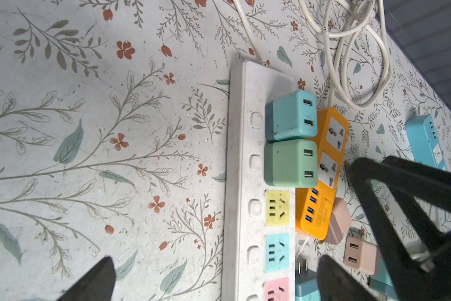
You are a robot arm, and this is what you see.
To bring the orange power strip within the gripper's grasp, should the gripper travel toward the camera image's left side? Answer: No
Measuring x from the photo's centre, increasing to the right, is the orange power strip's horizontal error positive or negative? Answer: Positive
